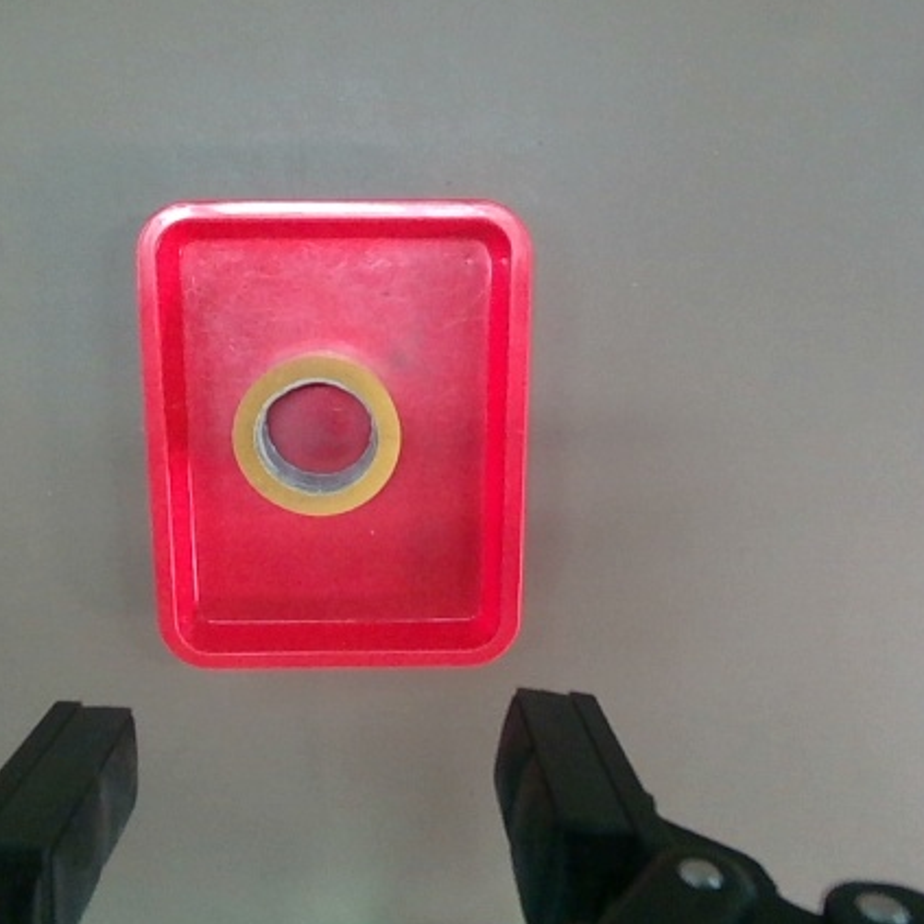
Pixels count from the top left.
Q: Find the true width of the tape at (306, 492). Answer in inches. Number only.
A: 4.5
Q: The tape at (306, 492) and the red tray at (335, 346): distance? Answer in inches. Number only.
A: 4.2
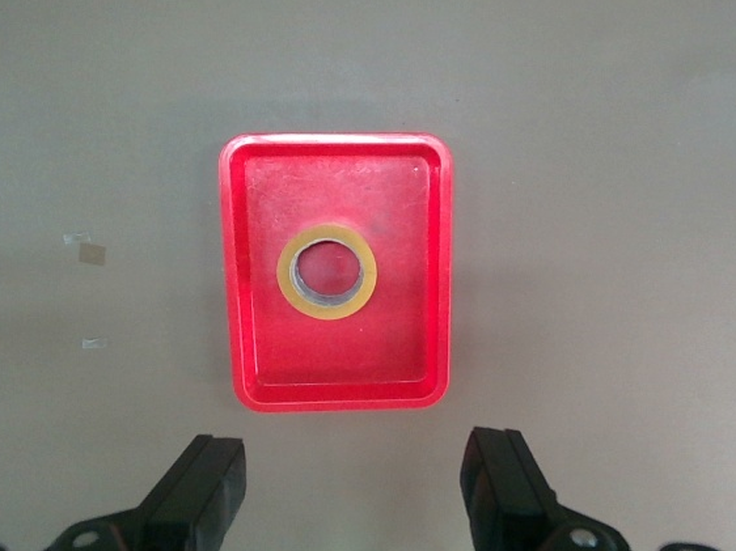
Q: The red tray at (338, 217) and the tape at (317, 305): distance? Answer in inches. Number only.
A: 4.3
